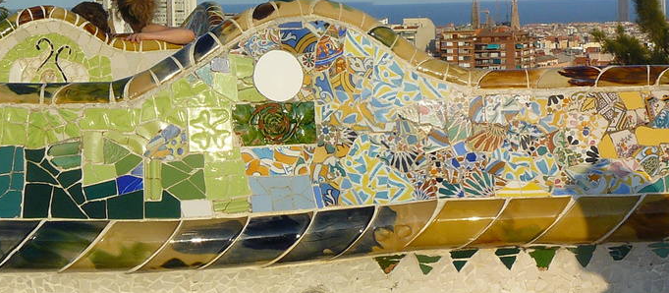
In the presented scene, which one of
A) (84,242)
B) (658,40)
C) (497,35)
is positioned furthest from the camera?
(497,35)

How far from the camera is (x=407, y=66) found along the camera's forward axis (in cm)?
479

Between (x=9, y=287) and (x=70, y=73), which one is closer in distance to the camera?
(x=9, y=287)

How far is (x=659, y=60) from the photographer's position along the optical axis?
25544 millimetres

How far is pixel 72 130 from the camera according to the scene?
457cm

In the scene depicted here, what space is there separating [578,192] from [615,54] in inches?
859

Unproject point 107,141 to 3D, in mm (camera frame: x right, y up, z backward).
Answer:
(-788, 20, -4563)

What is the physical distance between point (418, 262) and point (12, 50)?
11.2 ft

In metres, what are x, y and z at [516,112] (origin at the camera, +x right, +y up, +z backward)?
(0.68, 0.13, -4.80)

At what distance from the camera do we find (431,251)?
4.70m

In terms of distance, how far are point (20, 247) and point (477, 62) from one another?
83.7 feet

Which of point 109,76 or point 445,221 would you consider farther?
point 109,76

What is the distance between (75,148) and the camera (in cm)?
456

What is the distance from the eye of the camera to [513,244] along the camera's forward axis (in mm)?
4664

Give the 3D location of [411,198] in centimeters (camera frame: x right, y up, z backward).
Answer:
(28, -19, -467)

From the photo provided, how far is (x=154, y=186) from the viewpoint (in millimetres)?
4531

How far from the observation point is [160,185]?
4.53 meters

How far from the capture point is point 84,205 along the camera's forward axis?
451 centimetres

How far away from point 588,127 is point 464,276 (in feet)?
2.37

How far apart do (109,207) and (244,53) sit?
720 mm

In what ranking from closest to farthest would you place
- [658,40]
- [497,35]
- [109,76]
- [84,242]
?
1. [84,242]
2. [109,76]
3. [658,40]
4. [497,35]

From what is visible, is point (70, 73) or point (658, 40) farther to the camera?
point (658, 40)

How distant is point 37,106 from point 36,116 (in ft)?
0.11
